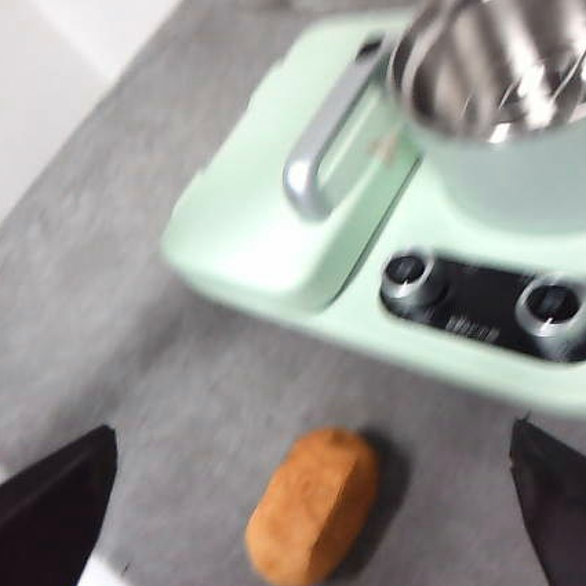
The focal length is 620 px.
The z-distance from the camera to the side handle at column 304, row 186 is 38 centimeters.
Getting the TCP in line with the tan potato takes 0 centimeters left and 16 centimeters down.
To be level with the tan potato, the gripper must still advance 16 centimeters.
